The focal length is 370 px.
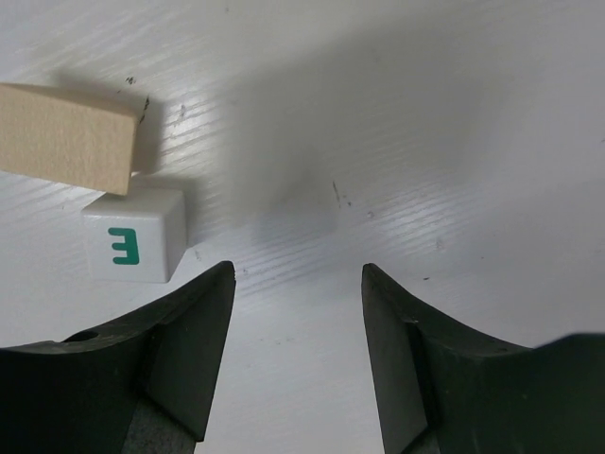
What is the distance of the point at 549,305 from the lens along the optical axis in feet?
0.640

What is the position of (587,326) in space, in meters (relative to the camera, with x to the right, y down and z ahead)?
(0.153, 0.057, 0.202)

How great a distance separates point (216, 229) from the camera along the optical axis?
0.166 meters

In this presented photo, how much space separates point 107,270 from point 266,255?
0.215 feet

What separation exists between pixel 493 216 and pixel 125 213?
0.517 ft

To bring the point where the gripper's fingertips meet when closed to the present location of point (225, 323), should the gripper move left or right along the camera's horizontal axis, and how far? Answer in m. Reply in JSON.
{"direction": "left", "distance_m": 0.026}

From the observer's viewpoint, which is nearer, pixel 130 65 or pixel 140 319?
pixel 140 319

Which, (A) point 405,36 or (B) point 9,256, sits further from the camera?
(B) point 9,256

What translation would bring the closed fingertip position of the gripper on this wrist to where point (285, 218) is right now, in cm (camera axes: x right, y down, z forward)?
(-0.5, -2.2, 1.7)

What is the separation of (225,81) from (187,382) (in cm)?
10.6

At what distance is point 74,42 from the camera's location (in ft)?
0.437

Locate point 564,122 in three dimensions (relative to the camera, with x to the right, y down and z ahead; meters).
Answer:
(0.108, -0.043, 0.157)

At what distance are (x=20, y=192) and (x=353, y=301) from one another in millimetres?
156

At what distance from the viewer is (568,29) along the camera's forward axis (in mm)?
142

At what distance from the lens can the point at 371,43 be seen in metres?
0.140

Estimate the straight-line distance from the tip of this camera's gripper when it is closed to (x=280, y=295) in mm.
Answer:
38

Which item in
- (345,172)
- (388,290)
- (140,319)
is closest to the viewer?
(140,319)

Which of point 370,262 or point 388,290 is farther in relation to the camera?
point 370,262

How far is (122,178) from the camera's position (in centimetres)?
13.4

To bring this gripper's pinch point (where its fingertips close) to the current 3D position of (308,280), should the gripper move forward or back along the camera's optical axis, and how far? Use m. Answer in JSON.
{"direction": "forward", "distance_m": 0.031}

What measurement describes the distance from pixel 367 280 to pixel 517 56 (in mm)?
107

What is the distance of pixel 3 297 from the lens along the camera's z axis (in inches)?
6.82

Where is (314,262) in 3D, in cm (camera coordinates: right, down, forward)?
(0.2, 1.8, 17.6)

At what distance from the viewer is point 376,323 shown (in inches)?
4.54

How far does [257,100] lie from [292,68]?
0.060 feet

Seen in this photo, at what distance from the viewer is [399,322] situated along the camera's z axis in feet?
0.285

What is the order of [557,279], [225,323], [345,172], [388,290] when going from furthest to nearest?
[557,279], [345,172], [225,323], [388,290]
